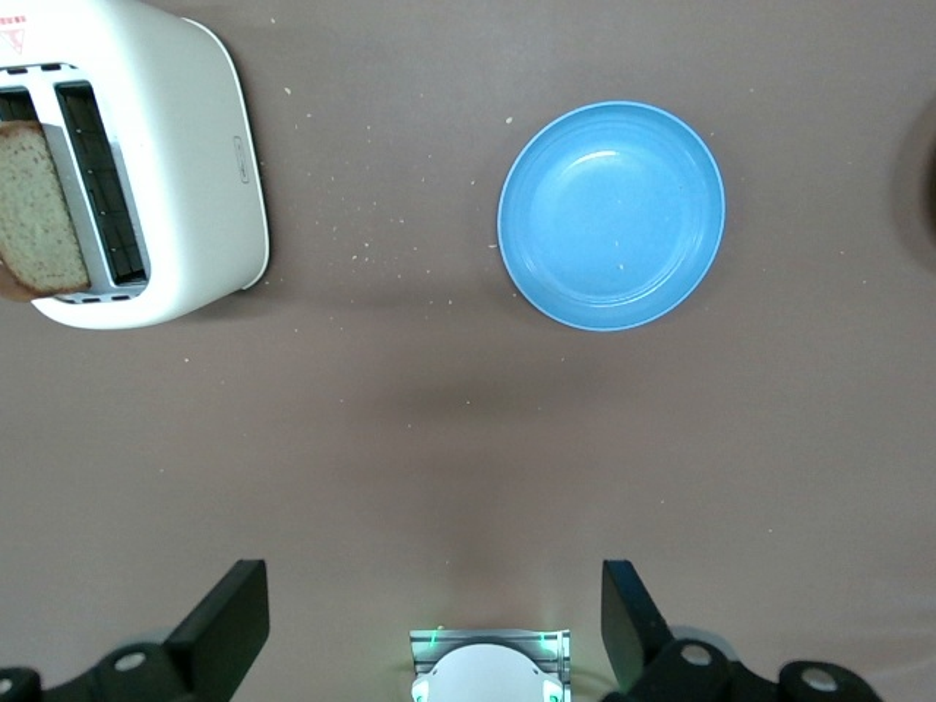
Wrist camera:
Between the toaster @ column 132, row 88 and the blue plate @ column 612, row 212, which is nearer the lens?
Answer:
toaster
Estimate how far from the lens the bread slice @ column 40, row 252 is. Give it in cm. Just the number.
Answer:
35.5
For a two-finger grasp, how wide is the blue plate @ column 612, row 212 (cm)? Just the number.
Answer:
19.6
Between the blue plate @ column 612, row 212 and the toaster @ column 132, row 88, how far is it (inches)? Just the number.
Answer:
14.9
